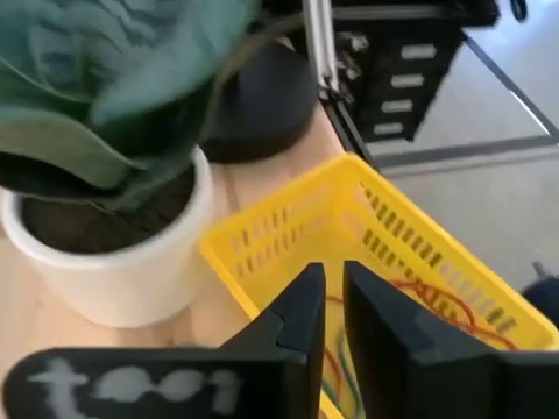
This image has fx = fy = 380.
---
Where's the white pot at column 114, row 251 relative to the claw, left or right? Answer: left
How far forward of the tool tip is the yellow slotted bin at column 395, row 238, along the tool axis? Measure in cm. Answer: about 11.7 cm
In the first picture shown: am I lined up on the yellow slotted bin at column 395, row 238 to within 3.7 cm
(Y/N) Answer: N
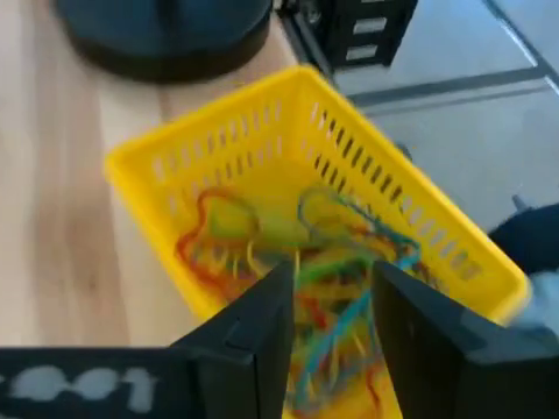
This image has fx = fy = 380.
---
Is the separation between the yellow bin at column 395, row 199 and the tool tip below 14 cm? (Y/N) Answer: Y
